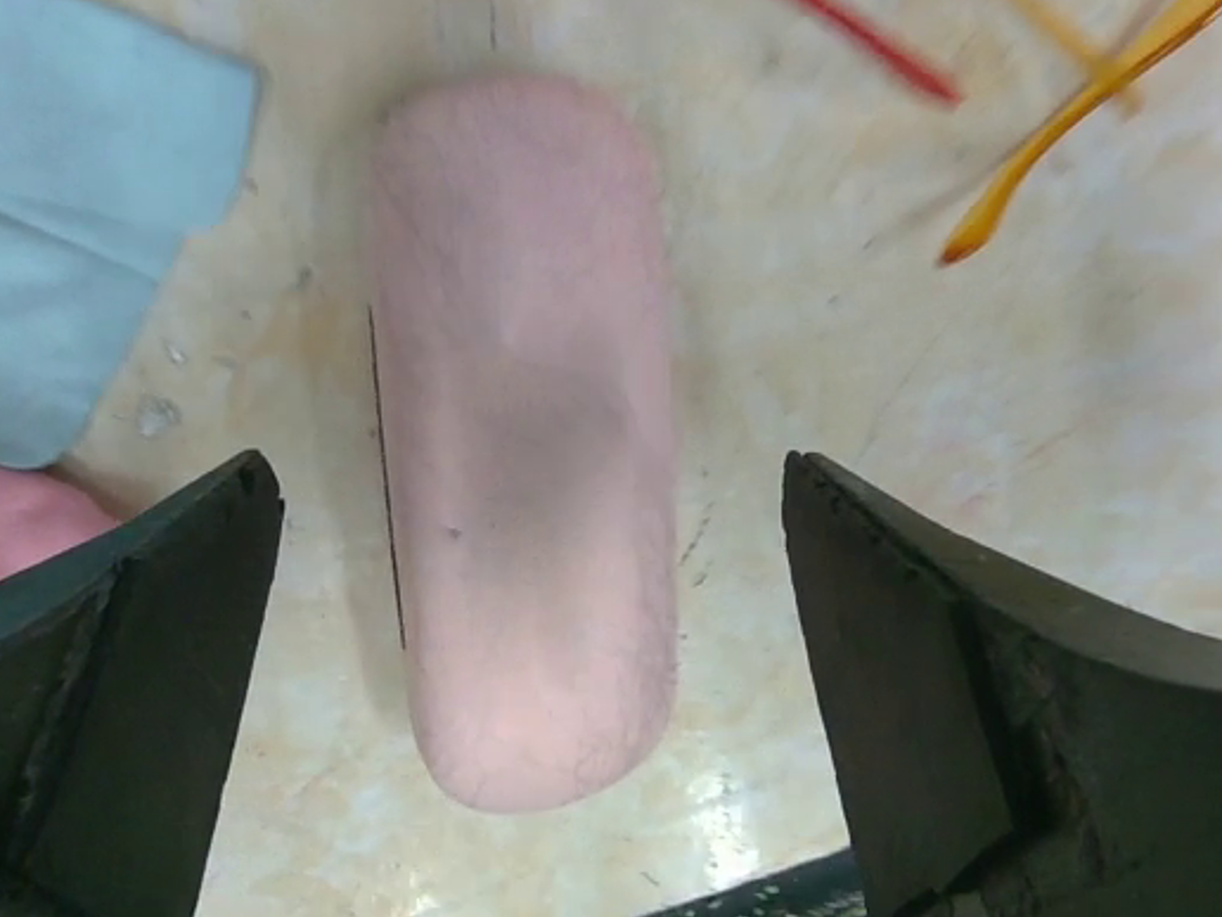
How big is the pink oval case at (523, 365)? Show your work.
True span ≈ 15.4 cm
Endpoints: (510, 76), (545, 807)
Apparent span = √((545 - 510)² + (807 - 76)²) = 732 px
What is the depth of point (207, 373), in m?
0.202
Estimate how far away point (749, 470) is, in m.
0.235
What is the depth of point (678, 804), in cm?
24.7
